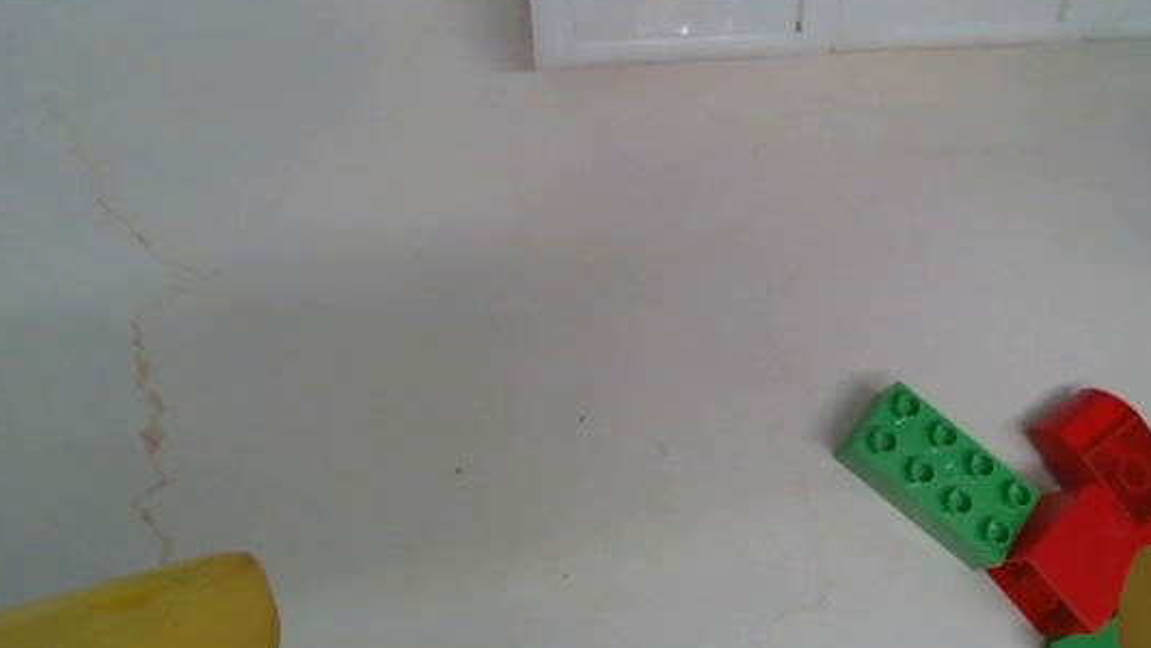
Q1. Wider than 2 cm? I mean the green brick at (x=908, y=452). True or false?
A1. True

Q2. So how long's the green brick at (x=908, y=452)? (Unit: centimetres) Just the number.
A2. 6.4

